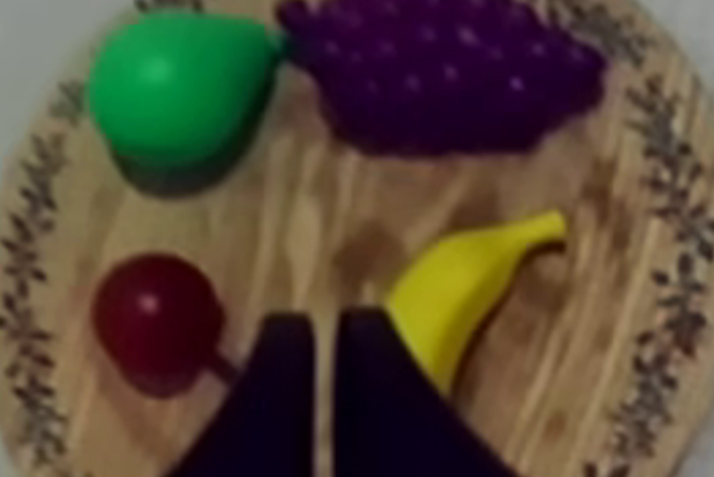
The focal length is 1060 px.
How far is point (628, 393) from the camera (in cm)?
37.1
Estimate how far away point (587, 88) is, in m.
0.42
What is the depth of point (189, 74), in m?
0.44
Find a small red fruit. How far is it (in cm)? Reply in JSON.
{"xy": [159, 314], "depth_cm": 40.3}
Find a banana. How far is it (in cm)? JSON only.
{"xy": [470, 287], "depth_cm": 38.7}
